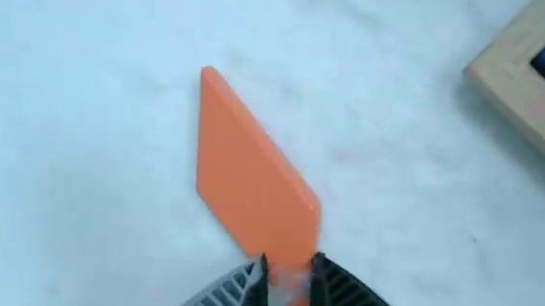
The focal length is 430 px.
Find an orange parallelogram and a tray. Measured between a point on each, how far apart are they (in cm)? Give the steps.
Orange parallelogram: pixel (252, 178), depth ≈ 11.7 cm
Tray: pixel (522, 90), depth ≈ 10.2 cm
Gap in the image plane ≈ 6.8 cm
Depth gap = 11.7 − 10.2 = 1.5 cm
Distance = √(gap in the image plane² + depth gap²) = √(6.8² + 1.5²) = 7.0 cm
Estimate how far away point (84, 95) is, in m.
0.132
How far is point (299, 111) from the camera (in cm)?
11.9
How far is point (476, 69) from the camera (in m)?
0.103
